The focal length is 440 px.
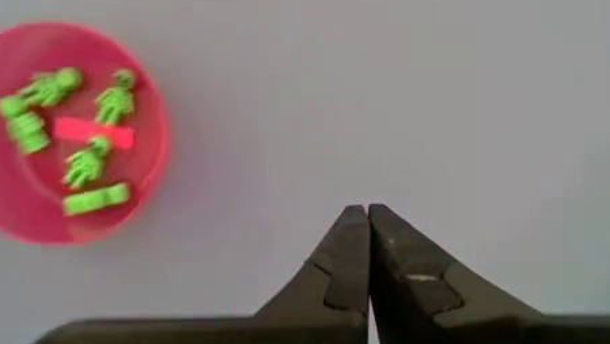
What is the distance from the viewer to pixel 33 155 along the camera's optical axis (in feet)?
0.900

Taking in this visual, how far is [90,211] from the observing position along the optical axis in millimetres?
267

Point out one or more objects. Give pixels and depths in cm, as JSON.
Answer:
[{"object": "green skeletons", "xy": [88, 165], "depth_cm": 26.5}]

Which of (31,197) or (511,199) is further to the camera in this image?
(511,199)

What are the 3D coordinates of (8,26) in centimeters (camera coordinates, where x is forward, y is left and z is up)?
(27.2, 18.2, 8.9)

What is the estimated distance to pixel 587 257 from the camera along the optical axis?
0.955 ft

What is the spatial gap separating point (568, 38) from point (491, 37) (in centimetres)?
5.3

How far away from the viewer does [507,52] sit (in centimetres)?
27.9

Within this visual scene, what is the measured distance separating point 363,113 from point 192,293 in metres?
0.158

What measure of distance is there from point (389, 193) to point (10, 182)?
0.227m

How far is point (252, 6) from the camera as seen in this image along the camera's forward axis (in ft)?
0.897

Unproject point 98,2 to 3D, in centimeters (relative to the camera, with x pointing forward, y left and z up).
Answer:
(27.2, 12.7, 10.5)

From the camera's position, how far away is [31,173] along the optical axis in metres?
0.273

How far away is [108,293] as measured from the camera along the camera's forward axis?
0.285 meters

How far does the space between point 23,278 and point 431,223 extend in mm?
261

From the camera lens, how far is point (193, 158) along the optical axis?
280 mm

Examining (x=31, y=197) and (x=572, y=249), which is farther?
(x=572, y=249)
